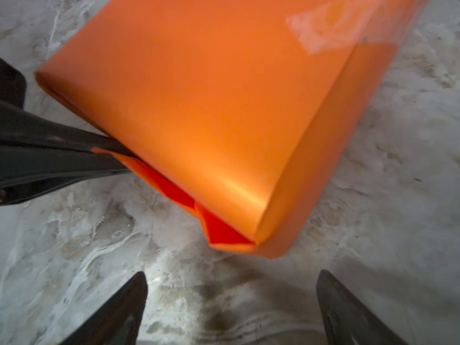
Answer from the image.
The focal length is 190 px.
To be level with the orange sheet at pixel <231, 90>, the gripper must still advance 1.2 cm.
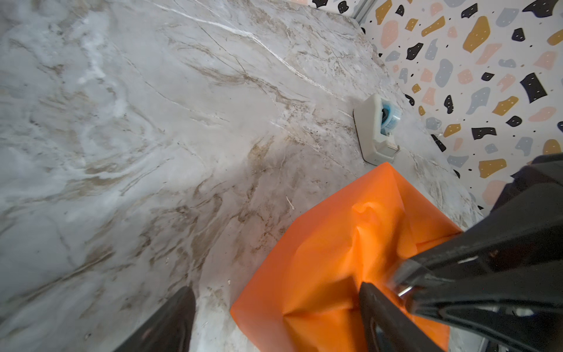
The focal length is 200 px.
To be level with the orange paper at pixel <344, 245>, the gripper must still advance 1.6 cm.
